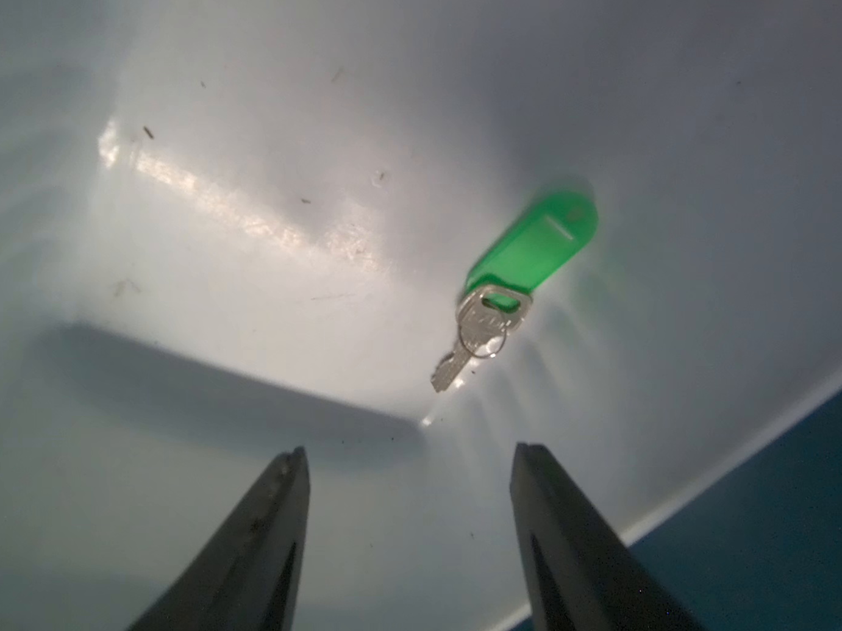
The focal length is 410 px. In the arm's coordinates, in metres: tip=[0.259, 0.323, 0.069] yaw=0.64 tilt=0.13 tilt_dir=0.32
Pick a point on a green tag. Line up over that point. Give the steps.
Green tag: pixel (555, 227)
Going straight down, the gripper lands at: (394, 334)
Error right in the image ≈ 0.049 m
Error up in the image ≈ 0.037 m
Image right, in the arm's axes = (cos(yaw), sin(yaw)) = (cos(0.64), sin(0.64)) = (0.802, 0.597)
Image up, in the arm's axes = (-sin(yaw), cos(yaw)) = (-0.597, 0.802)
Move = error right · image right + error up · image up = 0.049 · (0.802, 0.597) + 0.037 · (-0.597, 0.802) = (0.017, 0.059) m
Goal = tip + move = (0.259, 0.323) + (0.017, 0.059) = (0.276, 0.382) m
Distance to move = √(0.017² + 0.059²) = 0.061 m
Lined up to begin with (within 0.02 m)? 0.061 ≥ 0.02, so no
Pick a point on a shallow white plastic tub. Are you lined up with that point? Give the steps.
Shallow white plastic tub: pixel (112, 308)
Going straight down, the gripper lands at: (394, 334)
Error right in the image ≈ -0.085 m
Error up in the image ≈ 0.018 m
Image right, in the arm's axes = (cos(yaw), sin(yaw)) = (cos(0.64), sin(0.64)) = (0.802, 0.597)
Image up, in the arm's axes = (-sin(yaw), cos(yaw)) = (-0.597, 0.802)
Move = error right · image right + error up · image up = -0.085 · (0.802, 0.597) + 0.018 · (-0.597, 0.802) = (-0.079, -0.036) m
Goal = tip + move = (0.259, 0.323) + (-0.079, -0.036) = (0.180, 0.287) m
Distance to move = √((-0.079)² + (-0.036)²) = 0.087 m
Lined up (within 0.02 m)? 0.087 ≥ 0.02, so no
